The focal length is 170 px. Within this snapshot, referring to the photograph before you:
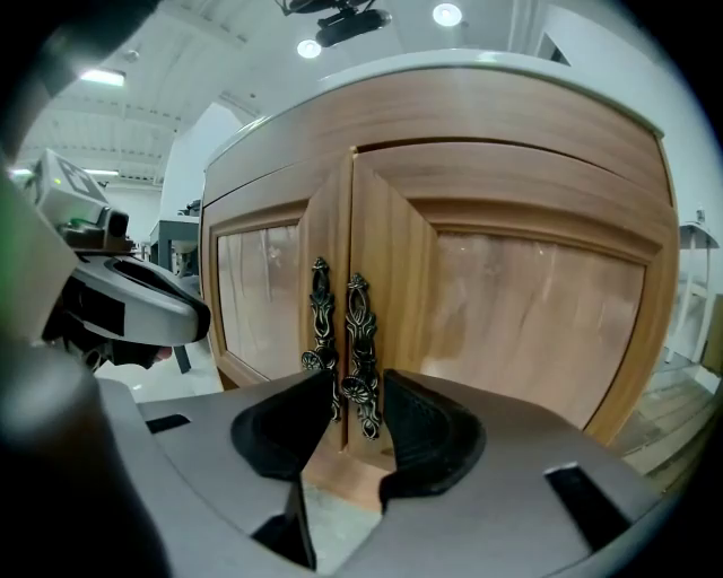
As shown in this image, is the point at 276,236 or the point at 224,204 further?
the point at 224,204

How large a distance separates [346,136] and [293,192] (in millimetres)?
58

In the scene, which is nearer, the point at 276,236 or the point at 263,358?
the point at 276,236

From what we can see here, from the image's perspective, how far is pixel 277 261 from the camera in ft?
0.475

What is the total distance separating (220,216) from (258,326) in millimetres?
154

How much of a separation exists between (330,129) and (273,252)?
0.113 meters

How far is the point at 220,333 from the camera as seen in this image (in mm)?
222

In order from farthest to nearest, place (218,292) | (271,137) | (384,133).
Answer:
1. (218,292)
2. (271,137)
3. (384,133)

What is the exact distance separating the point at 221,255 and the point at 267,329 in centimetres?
13.1

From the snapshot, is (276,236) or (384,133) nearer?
(384,133)

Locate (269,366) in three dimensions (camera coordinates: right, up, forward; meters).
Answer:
(-0.109, -0.101, 0.176)

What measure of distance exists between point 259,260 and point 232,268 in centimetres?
6.6

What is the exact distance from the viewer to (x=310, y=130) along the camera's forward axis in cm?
10.6

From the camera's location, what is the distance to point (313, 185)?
0.111 metres

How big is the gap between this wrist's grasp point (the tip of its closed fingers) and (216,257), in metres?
0.244

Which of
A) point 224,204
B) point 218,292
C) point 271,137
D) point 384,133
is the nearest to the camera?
point 384,133

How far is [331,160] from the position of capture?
102 mm

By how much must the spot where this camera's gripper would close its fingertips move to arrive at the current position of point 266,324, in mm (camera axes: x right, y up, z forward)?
(-94, 8, 59)

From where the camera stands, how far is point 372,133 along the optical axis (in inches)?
3.44

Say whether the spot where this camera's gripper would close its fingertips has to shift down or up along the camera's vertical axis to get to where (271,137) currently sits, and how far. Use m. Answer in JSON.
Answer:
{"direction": "up", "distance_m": 0.196}

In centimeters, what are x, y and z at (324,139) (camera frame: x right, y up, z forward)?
(-2.6, 10.6, 10.2)

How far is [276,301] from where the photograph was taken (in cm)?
15.2

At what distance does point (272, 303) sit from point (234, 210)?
120 mm

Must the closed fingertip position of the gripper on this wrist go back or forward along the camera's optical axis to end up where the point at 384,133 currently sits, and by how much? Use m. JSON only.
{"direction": "back", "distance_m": 0.022}

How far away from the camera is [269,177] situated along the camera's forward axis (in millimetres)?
130

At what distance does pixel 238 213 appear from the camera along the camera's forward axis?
15.8 cm

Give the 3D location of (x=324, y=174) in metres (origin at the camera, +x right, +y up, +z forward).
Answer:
(-0.025, 0.076, 0.106)
